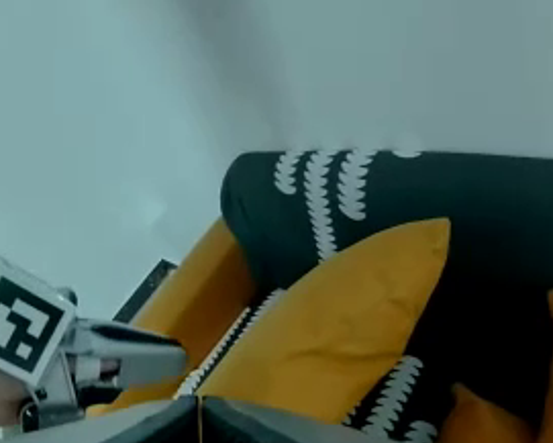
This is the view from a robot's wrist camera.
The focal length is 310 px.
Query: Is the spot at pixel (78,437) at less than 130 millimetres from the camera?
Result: Yes.
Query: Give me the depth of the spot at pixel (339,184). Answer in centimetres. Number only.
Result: 52.0
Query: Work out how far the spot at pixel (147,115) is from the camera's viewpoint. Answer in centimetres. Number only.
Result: 74.0
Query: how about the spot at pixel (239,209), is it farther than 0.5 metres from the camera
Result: Yes.
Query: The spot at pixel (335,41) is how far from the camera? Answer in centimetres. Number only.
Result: 39.7
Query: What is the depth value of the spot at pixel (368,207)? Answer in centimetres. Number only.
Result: 50.3
